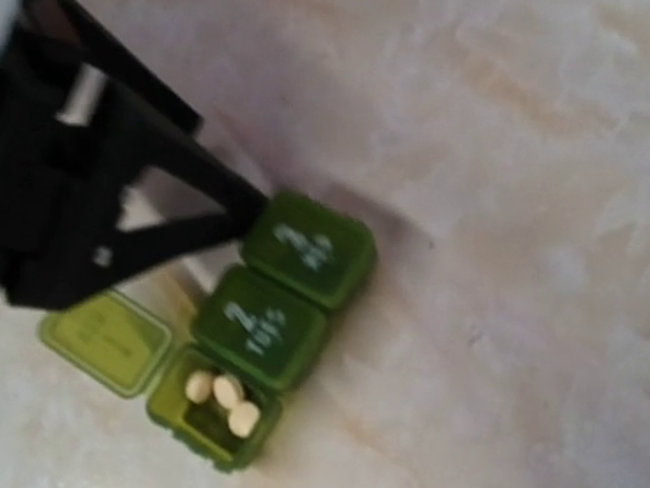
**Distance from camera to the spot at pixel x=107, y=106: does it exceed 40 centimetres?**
nope

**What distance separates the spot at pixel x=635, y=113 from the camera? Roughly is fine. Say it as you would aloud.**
twenty-four centimetres

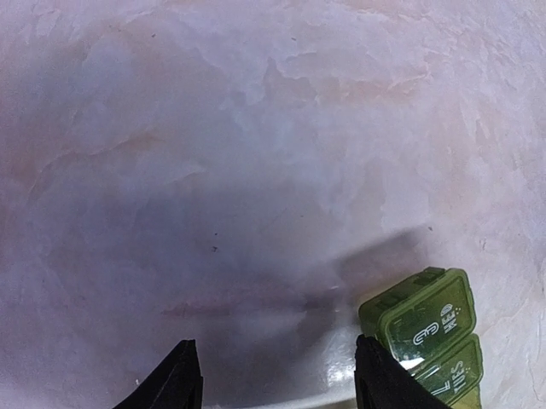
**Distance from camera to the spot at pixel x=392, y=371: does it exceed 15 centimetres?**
nope

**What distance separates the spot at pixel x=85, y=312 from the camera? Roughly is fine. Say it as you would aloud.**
ten centimetres

